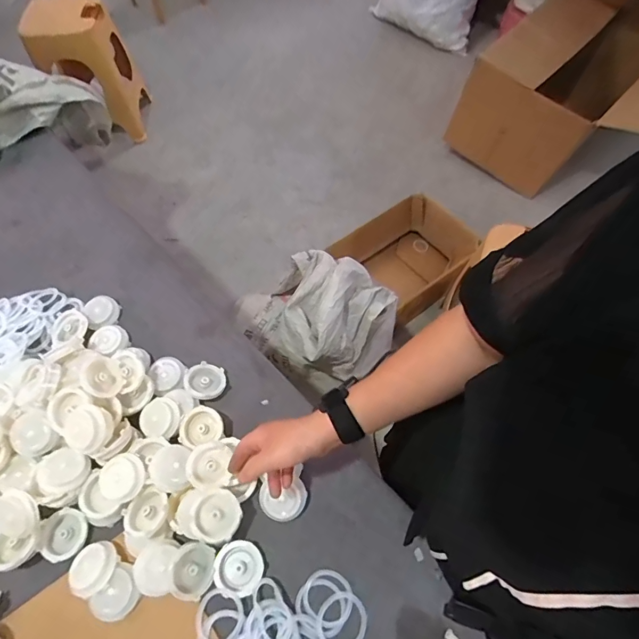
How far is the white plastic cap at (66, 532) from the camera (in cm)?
52.1
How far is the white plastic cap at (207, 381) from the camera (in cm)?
60.7
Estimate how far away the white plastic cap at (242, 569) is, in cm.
50.1
